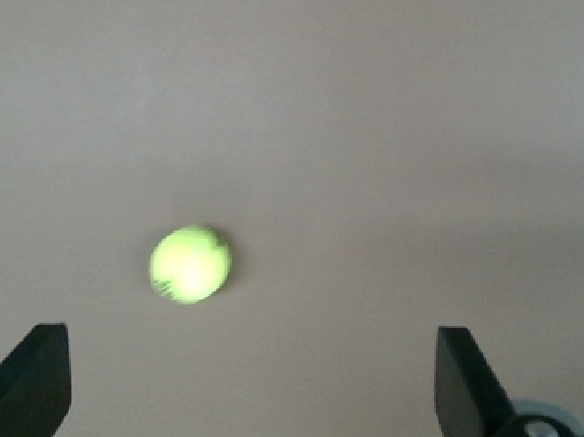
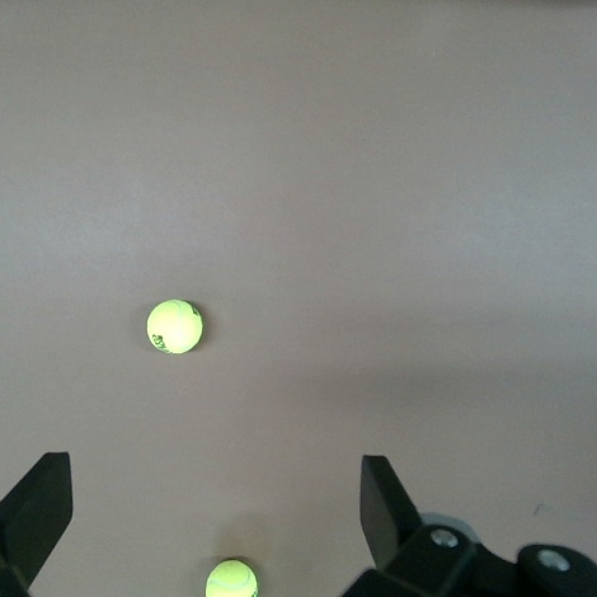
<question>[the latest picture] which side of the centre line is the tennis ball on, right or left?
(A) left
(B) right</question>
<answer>(A)</answer>
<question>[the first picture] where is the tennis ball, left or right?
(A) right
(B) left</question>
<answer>(B)</answer>
